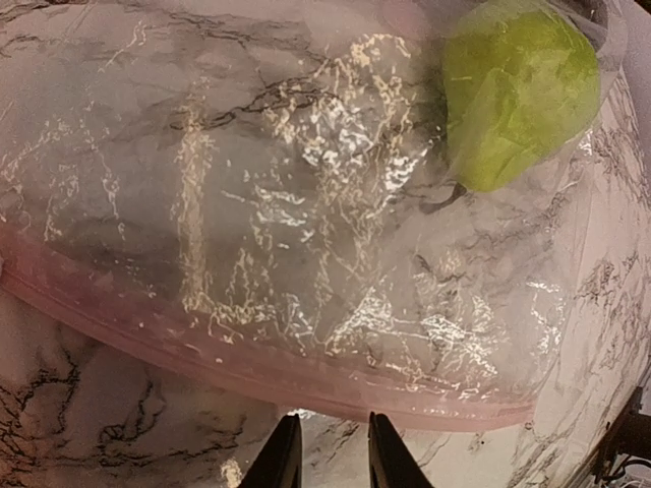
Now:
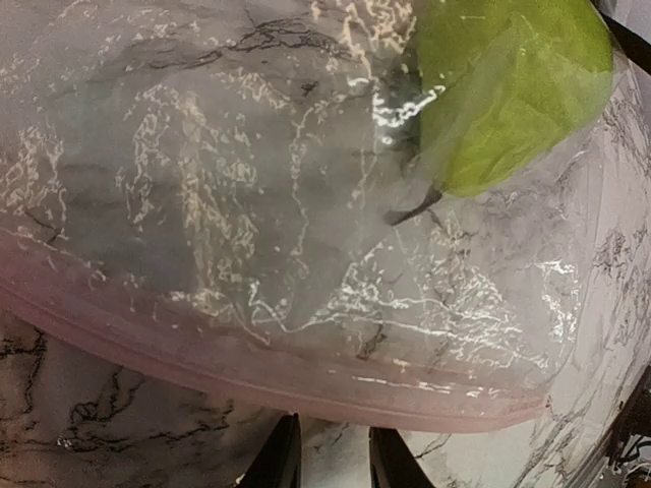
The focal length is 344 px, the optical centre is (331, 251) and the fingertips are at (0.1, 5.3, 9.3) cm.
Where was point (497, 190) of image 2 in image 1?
[494, 219]
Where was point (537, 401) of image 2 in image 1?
[524, 406]
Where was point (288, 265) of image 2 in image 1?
[315, 289]
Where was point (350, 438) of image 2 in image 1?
[350, 448]
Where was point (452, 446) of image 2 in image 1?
[439, 462]
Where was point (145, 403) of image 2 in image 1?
[167, 425]
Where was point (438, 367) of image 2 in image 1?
[437, 375]
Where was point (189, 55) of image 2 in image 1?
[206, 116]
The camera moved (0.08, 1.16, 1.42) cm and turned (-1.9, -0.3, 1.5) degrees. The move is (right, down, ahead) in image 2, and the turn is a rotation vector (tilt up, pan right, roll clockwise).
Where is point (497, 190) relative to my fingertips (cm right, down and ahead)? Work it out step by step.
In image 1: (494, 219)
Lens distortion: too large to triangulate
Depth ≈ 14.2 cm
Right of the camera ≈ 7.5 cm
Down from the camera ≈ -2.8 cm
From the fingertips = (right, down, depth) − fingertips = (7.5, -2.8, 14.2) − (0.1, 5.3, 9.3) = (7.4, -8.1, 4.9) cm
Between the fingers? no
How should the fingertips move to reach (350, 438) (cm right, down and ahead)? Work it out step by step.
In image 1: (350, 448)
Lens distortion: too large to triangulate
Depth ≈ 10.5 cm
Right of the camera ≈ 0.6 cm
Down from the camera ≈ 6.4 cm
From the fingertips = (right, down, depth) − fingertips = (0.6, 6.4, 10.5) − (0.1, 5.3, 9.3) = (0.5, 1.1, 1.2) cm
Between the fingers? maybe
